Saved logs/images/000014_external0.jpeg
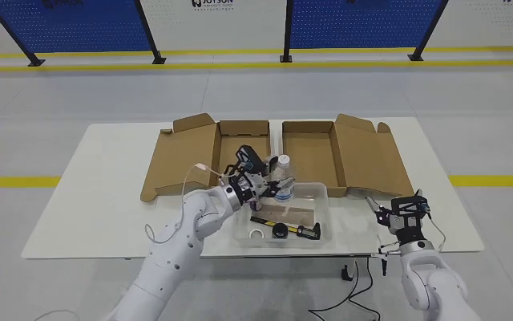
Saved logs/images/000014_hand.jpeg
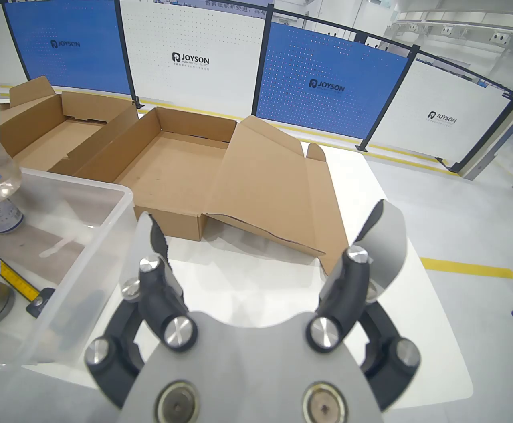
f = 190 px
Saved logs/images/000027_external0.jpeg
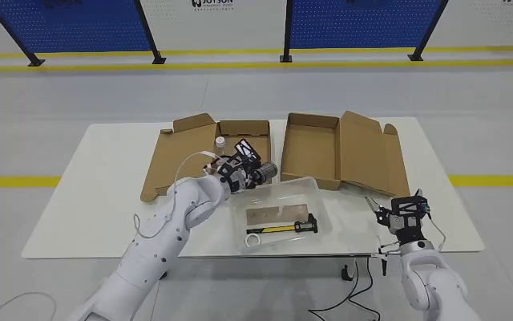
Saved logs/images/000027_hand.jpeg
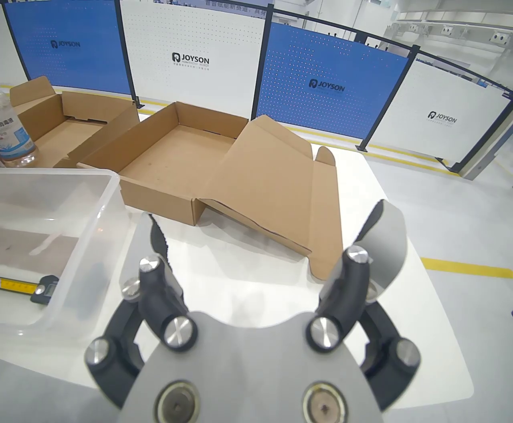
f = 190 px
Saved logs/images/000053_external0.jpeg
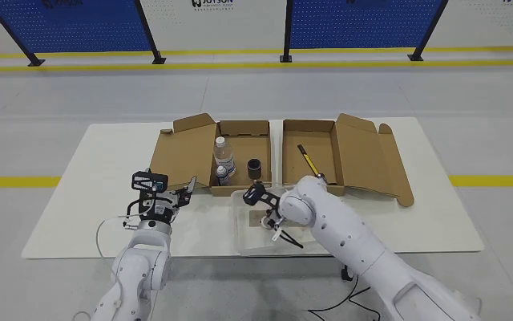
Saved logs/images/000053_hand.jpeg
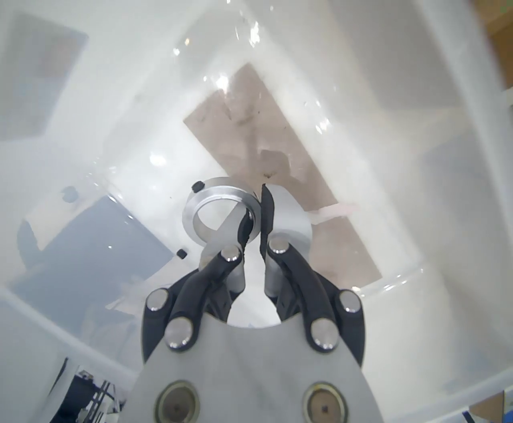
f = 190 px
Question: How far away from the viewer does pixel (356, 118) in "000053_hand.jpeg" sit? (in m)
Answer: Approx. 0.127 meters.

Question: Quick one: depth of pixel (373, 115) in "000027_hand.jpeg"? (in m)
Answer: Approx. 2.187 meters.

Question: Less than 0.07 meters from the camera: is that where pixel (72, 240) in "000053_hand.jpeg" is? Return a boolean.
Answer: False

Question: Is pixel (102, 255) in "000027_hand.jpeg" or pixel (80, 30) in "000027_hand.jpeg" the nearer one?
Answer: Pixel (102, 255) in "000027_hand.jpeg".

